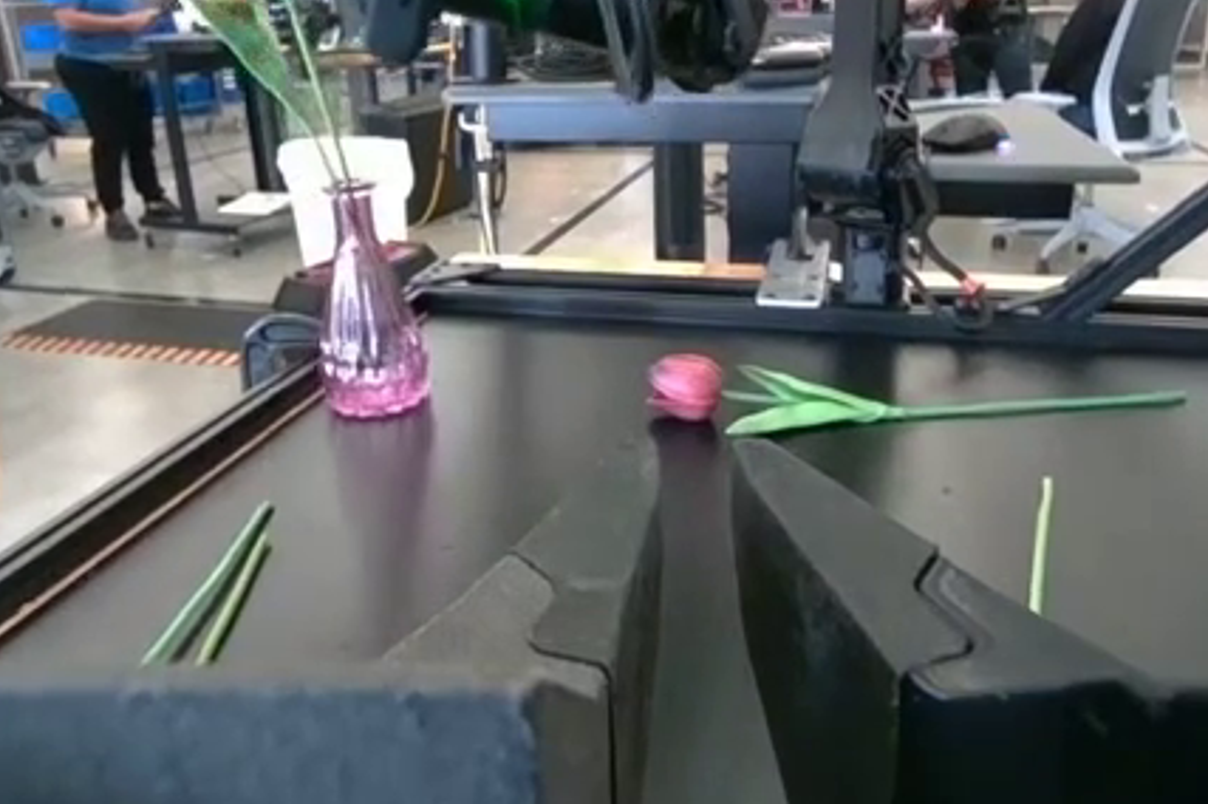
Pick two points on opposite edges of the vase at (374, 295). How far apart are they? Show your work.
Physical span ≈ 11.8 cm
Edges: (374, 230), (374, 417)
Span in pixels = 417 - 230 = 187 px
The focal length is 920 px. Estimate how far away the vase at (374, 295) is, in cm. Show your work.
Distance = focal length × physical span / span in pixels = 920 × 11.8 / 187 = 58.1 cm
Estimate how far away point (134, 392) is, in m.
2.74
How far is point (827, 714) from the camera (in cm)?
7.1
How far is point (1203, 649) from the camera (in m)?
0.35
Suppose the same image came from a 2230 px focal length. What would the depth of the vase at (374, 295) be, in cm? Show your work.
Distance = focal length × physical span / span in pixels = 2230 × 11.8 / 187 = 140.7 cm
